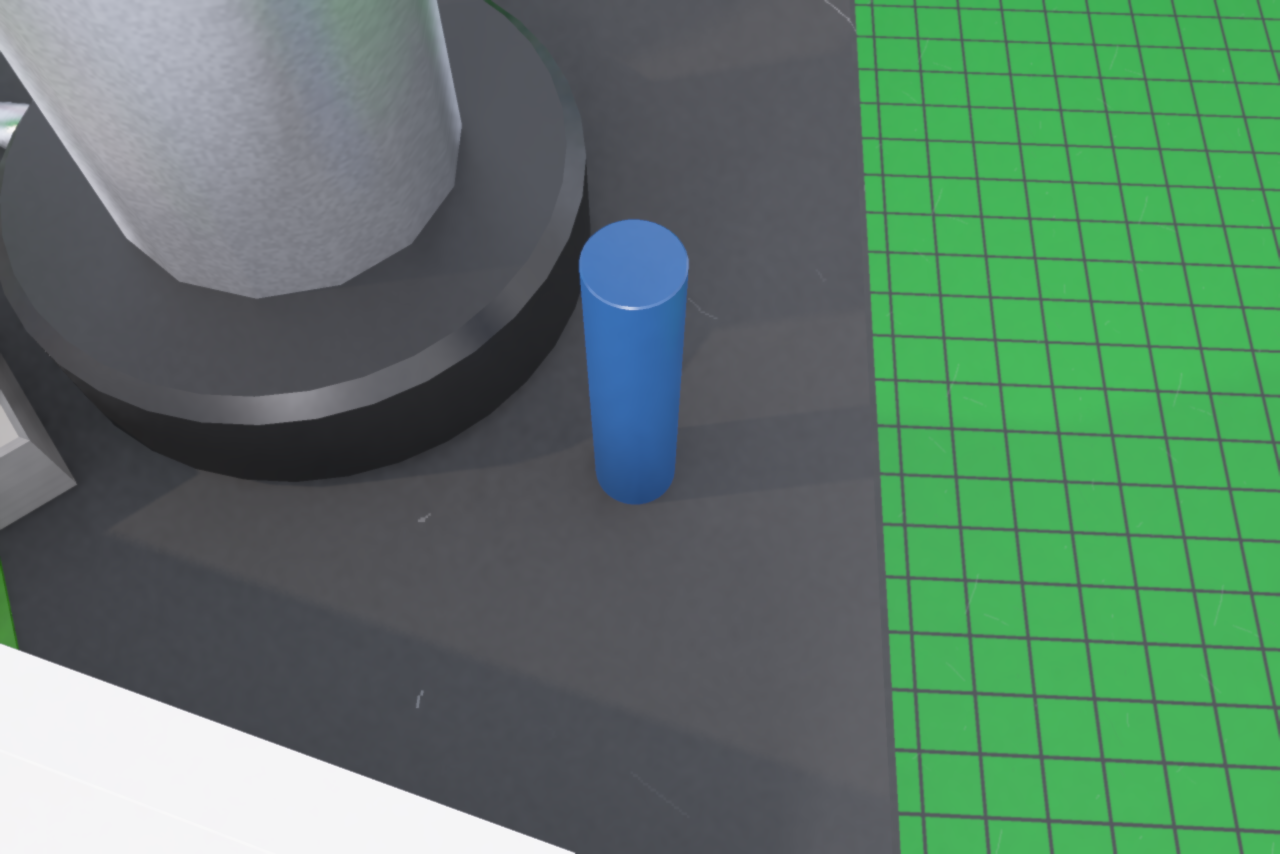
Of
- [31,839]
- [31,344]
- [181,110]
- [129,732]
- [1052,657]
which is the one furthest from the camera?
[1052,657]

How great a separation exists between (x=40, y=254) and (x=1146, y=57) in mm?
1187

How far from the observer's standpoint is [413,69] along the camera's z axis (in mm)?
205

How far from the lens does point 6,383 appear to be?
241 millimetres

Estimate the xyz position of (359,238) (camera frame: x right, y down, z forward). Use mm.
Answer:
(-55, -37, 221)

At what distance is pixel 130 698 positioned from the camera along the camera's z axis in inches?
5.92

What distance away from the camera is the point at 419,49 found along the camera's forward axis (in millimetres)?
204

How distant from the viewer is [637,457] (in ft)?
0.732

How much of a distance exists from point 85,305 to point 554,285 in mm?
94

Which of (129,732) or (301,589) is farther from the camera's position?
(301,589)

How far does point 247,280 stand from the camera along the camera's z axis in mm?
221

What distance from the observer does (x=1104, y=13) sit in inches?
47.01

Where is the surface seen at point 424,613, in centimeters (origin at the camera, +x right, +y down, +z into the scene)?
(-4.4, 3.9, 23.3)

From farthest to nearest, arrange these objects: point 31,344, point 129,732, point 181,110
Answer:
point 31,344, point 181,110, point 129,732

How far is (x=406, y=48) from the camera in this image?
200 mm

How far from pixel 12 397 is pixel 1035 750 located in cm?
78.7

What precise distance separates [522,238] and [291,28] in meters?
0.070

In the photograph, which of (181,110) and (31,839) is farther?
(31,839)

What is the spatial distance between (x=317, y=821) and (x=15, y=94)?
24.0cm

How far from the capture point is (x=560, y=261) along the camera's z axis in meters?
0.239

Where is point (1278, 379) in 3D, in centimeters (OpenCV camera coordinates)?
(56.1, -4.2, 99.4)

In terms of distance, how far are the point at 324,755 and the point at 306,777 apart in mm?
79
